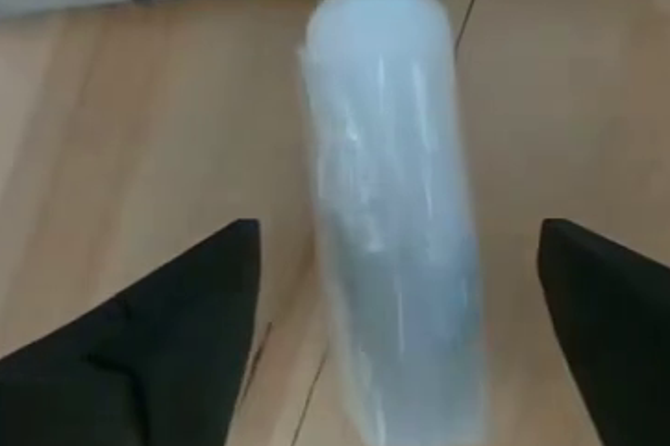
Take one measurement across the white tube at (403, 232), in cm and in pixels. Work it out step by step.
Real span ≈ 3.0 cm
Opposite edges: (318, 243), (474, 224)
Apparent span = sqrt((474 - 318)^2 + (243 - 224)^2) = 157 px
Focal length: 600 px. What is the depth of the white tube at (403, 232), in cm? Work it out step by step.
Depth = focal length * real span / apparent span = 600 * 3.0 / 157 = 11.5 cm
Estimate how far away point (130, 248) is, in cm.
12.8
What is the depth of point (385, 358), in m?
0.110
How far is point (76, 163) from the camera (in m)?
0.131
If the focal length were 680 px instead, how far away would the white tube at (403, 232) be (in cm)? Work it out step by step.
Depth = focal length * real span / apparent span = 680 * 3.0 / 157 = 13.0 cm
